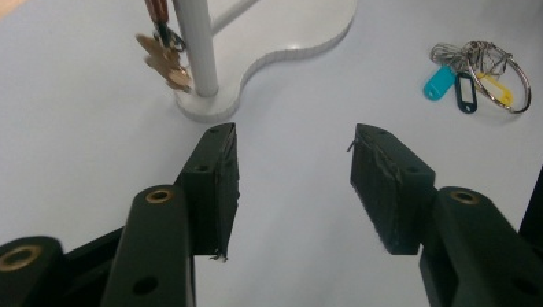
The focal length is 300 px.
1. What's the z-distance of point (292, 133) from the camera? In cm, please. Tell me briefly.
That's 27.4 centimeters.
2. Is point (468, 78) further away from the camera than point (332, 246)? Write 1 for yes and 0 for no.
1
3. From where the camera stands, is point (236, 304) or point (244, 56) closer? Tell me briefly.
Looks like point (236, 304).
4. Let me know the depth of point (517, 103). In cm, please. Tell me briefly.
Roughly 31.3 centimeters.
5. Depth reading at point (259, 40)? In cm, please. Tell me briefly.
The camera is 28.6 centimeters from point (259, 40).
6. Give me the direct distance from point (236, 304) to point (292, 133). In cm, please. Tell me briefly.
About 14.9 centimeters, straight-line.
